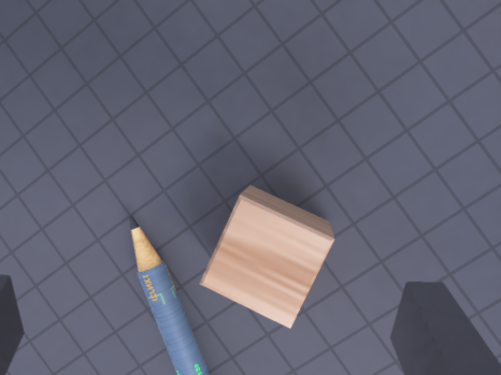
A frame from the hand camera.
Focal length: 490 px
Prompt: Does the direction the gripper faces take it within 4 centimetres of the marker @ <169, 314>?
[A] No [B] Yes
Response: [A] No

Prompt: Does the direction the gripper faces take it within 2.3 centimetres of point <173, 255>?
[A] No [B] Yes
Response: [A] No

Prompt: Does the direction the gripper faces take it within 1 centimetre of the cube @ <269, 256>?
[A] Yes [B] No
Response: [B] No

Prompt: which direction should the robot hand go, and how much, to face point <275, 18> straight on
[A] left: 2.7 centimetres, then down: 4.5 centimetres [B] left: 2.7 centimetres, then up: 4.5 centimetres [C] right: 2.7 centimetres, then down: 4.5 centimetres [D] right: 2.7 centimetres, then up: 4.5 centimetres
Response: [D] right: 2.7 centimetres, then up: 4.5 centimetres

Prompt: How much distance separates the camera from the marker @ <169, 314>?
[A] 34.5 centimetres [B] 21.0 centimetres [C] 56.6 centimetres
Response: [B] 21.0 centimetres

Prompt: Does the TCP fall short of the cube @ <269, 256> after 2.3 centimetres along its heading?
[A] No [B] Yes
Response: [B] Yes

